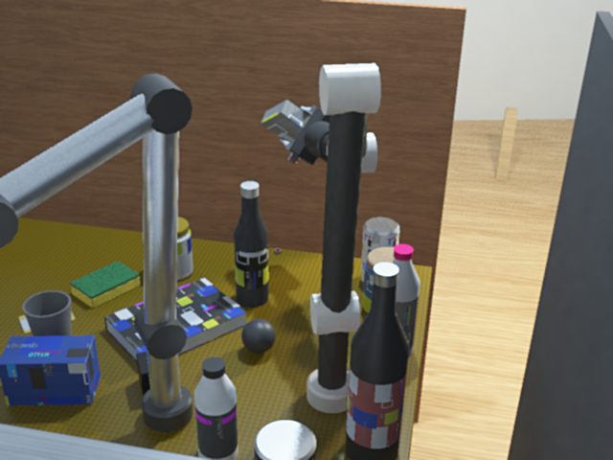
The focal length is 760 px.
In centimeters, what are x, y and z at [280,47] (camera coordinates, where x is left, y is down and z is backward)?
(5.5, -38.0, -157.8)

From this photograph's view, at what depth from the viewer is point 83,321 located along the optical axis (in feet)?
4.35

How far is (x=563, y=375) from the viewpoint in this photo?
3.771 feet

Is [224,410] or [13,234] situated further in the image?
[224,410]

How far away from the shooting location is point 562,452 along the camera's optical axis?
42.88 inches

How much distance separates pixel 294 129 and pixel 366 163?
0.29 m

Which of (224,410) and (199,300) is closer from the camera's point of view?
(224,410)

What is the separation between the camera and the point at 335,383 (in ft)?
3.68

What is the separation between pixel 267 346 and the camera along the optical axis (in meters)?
1.23

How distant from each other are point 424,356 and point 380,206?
1.390ft

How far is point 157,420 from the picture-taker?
3.543 feet

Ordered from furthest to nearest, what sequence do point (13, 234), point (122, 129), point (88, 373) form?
1. point (88, 373)
2. point (122, 129)
3. point (13, 234)

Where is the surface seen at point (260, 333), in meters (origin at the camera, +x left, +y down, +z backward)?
(0.075, 0.166, -1.224)

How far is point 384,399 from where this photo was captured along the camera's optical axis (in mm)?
978

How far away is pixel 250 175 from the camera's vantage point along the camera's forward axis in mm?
1737

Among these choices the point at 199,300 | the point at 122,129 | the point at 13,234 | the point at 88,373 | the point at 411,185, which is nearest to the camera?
the point at 13,234

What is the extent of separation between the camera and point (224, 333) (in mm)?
1299

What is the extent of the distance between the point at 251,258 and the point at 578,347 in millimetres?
553

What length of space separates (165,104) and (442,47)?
80.3 cm

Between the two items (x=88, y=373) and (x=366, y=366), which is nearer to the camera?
(x=366, y=366)

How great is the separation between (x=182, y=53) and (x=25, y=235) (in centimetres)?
50.8

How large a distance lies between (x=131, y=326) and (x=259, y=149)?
581 mm

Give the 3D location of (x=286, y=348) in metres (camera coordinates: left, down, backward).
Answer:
(0.033, 0.198, -1.269)
